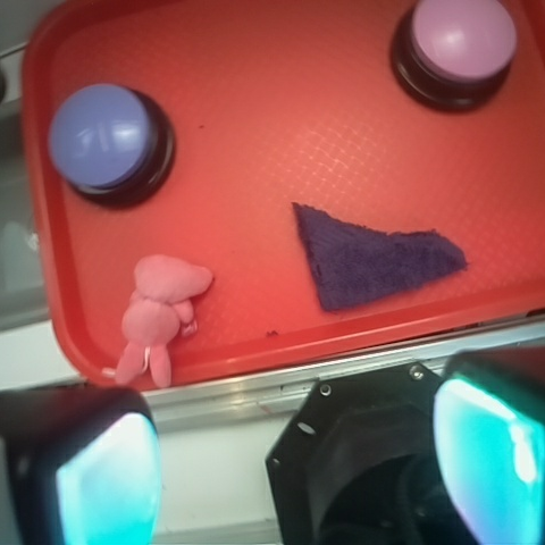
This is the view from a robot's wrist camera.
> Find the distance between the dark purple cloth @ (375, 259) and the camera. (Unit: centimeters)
I'd say 24.9 cm.
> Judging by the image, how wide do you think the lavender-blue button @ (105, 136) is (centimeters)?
8.3 cm
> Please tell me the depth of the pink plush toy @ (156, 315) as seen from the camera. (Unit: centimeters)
Close to 23.9 cm.
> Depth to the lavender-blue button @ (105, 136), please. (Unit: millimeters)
The lavender-blue button @ (105, 136) sits about 239 mm away.
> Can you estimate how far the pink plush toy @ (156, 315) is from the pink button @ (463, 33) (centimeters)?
Looks like 26.8 cm.
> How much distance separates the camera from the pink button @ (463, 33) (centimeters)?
The pink button @ (463, 33) sits about 22.8 cm away.
